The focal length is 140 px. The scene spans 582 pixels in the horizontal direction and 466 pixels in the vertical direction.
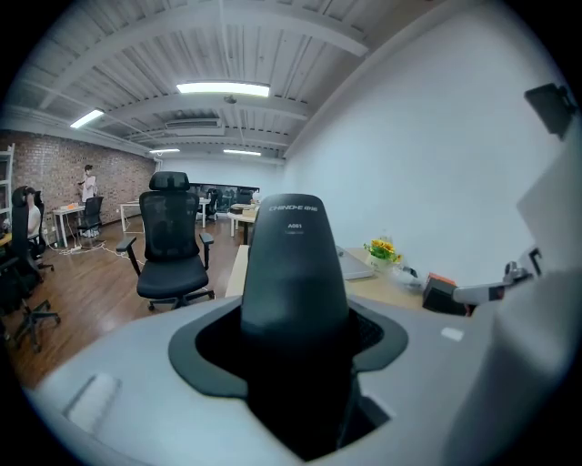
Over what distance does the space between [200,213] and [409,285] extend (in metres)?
4.735

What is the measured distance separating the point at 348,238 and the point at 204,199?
4.025 metres

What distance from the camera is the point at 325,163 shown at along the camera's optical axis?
1898 mm

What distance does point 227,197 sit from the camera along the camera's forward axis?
4461 millimetres

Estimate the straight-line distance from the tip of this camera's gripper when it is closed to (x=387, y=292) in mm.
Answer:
615

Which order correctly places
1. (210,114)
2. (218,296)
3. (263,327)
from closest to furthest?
(263,327), (218,296), (210,114)

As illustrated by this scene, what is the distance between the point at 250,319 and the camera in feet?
0.236

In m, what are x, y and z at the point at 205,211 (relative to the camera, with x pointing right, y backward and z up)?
(-2.682, -3.924, 0.593)

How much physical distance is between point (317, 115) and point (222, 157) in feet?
11.506

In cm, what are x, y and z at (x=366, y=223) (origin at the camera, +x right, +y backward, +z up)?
(66.7, -111.4, 6.1)

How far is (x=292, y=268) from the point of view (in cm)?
8.2

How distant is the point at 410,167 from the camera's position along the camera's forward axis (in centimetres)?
69.3

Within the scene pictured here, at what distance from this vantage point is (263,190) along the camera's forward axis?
481.6cm

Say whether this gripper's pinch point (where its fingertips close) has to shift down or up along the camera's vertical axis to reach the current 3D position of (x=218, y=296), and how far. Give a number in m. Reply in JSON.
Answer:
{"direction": "down", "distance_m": 0.662}

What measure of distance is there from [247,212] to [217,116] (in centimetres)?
294.2

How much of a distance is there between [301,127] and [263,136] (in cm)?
146.1

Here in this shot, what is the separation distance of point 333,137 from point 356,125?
0.507 meters

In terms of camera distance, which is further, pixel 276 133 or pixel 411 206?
pixel 276 133

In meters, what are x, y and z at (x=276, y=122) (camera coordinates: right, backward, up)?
(-0.364, -3.044, 2.828)

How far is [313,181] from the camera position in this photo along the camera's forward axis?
2.319 metres

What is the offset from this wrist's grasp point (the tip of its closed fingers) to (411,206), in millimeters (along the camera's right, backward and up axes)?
(768, -600, 209)

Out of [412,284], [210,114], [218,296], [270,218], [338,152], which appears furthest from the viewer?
[210,114]

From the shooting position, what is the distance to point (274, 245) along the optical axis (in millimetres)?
94

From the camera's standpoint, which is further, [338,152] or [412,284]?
[338,152]

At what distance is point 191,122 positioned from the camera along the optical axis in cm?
238.5

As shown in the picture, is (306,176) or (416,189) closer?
(416,189)

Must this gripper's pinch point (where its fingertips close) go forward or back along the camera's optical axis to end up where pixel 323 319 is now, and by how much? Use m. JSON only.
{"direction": "back", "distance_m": 0.039}
